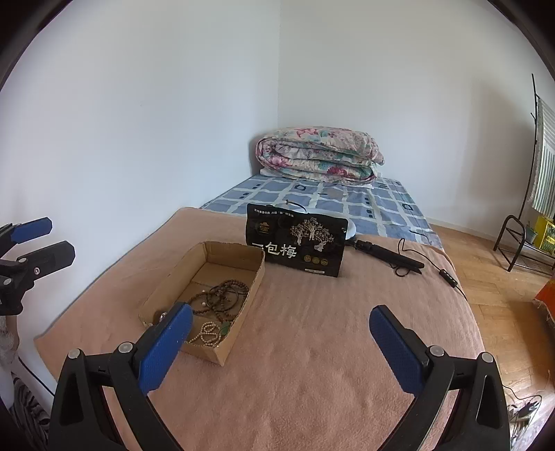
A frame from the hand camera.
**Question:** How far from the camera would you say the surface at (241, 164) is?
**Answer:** 117.5 centimeters.

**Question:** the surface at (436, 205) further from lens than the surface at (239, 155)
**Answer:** Yes.

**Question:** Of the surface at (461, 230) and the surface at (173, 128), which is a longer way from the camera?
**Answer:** The surface at (461, 230).

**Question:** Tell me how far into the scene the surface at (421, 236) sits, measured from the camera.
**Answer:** 69.0 centimeters.

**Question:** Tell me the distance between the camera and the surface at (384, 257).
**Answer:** 54.1 centimeters.

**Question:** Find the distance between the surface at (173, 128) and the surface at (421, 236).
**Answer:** 100.0 centimeters.

